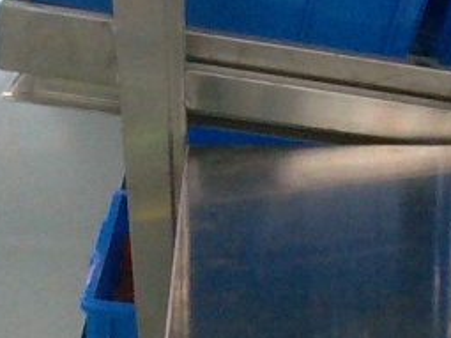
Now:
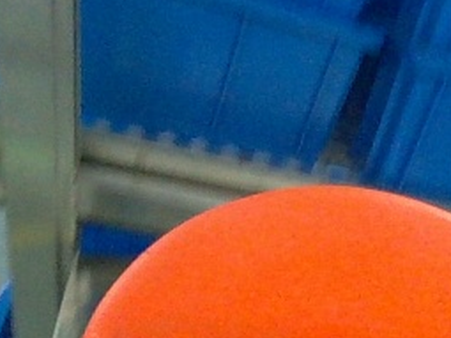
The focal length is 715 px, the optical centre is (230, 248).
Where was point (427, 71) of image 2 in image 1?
out of view
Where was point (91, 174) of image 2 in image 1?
[196, 71]
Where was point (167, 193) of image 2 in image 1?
[269, 85]
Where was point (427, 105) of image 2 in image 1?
out of view
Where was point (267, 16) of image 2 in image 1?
out of view
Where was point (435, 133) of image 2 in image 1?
out of view
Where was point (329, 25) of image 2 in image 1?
out of view
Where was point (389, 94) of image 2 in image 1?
out of view
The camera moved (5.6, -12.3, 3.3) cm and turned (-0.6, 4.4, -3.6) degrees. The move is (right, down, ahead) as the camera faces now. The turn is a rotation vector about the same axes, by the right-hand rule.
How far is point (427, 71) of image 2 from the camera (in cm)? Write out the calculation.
In image 1: out of view, so can't triangulate
Depth ≈ 70.4 cm
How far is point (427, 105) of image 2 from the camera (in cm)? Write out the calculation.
In image 1: out of view, so can't triangulate
Depth ≈ 72.7 cm
